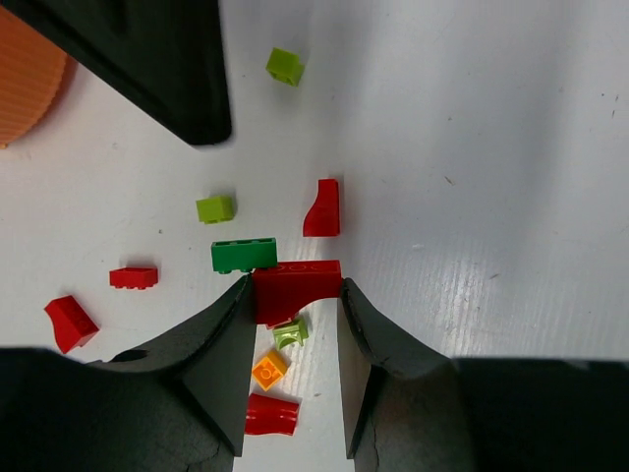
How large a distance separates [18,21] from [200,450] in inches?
9.28

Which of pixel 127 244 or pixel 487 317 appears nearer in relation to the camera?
pixel 487 317

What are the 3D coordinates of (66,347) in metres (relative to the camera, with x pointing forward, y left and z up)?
(0.246, 0.160, -0.071)

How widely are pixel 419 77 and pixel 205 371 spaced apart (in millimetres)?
198

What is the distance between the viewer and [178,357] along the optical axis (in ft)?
0.238

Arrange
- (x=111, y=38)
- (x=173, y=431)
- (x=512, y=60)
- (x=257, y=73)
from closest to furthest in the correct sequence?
(x=173, y=431), (x=111, y=38), (x=512, y=60), (x=257, y=73)

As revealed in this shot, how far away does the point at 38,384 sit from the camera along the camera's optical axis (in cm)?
3.6

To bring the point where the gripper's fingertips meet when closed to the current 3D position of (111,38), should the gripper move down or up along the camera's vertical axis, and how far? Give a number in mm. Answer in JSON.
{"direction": "up", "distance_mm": 63}

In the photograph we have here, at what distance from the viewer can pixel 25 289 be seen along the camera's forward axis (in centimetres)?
26.7

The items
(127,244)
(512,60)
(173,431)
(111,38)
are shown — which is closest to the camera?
(173,431)

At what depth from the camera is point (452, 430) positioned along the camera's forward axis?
0.037 metres

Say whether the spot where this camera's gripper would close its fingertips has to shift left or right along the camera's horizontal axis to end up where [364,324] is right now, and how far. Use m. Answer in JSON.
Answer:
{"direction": "right", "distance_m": 0.019}

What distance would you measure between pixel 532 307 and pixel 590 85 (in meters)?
0.122

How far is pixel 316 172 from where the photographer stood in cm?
22.7

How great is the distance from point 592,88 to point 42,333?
37.2 cm

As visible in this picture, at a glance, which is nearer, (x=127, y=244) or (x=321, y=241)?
(x=321, y=241)

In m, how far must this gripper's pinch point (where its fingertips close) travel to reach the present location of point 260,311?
0.018

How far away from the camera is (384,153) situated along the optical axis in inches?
8.66

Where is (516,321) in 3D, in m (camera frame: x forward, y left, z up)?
(0.213, -0.113, -0.046)

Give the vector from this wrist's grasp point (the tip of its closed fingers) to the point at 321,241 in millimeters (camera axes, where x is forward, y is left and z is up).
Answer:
(80, -11, 16)

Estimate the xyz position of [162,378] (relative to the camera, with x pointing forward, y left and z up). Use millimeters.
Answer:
(56, 22, -21)

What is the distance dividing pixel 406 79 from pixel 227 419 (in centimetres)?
19.5

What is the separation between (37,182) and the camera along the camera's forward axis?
26.0cm

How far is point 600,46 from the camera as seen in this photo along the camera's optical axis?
198 mm

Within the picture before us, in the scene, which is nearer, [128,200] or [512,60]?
[512,60]

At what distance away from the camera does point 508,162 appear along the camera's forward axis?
209mm

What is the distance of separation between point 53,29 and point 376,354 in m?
0.096
